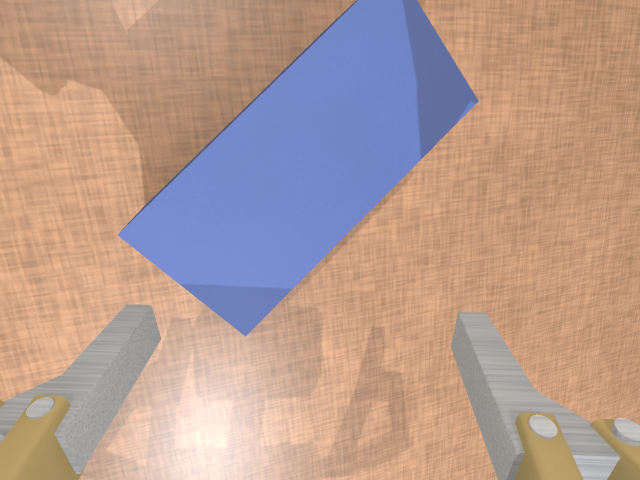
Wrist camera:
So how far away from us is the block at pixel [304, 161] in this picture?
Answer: 11.0 cm
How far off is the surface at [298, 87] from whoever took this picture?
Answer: 10.5 cm
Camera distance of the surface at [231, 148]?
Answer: 10.3 cm
